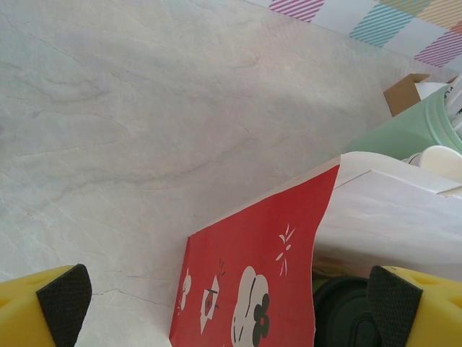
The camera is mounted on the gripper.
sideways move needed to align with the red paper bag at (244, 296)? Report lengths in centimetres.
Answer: 0.8 cm to the right
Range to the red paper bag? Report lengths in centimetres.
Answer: 14.1 cm
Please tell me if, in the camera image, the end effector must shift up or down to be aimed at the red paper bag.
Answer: down
